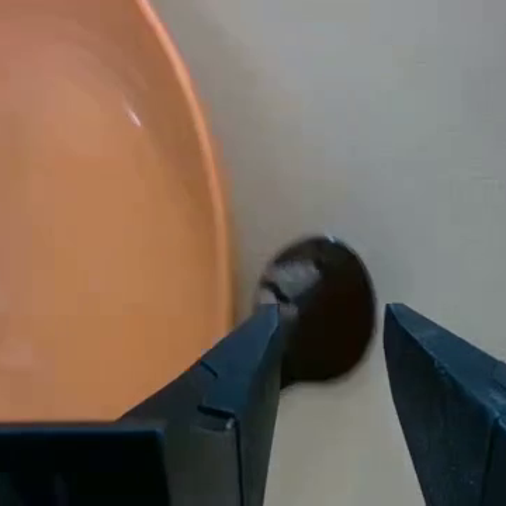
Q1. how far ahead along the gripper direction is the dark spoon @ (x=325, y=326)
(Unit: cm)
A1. 2.4

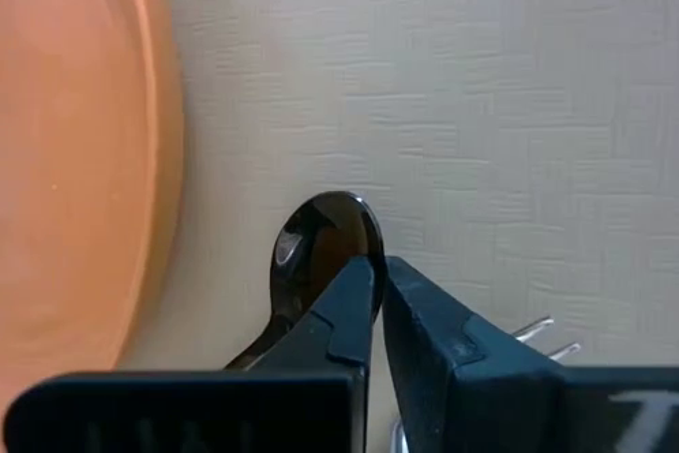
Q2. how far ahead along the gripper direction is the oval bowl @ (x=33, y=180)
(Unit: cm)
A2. 6.3

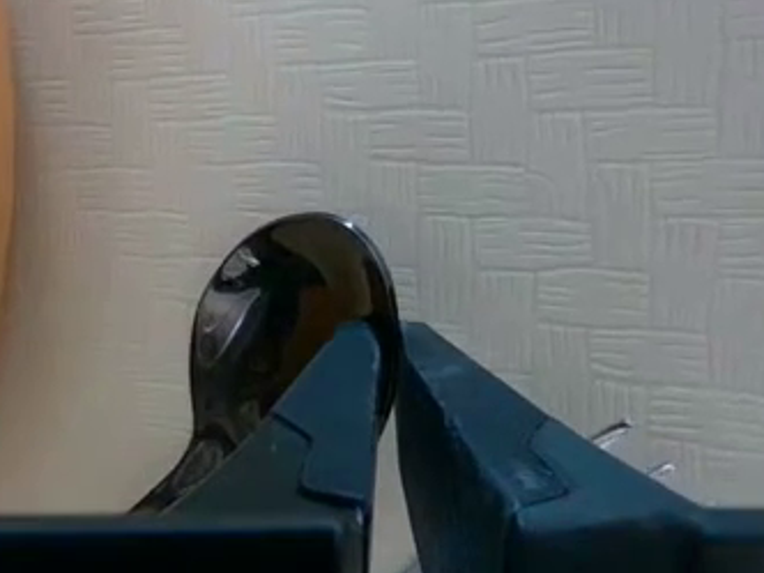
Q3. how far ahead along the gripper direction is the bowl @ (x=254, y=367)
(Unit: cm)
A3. 0.7

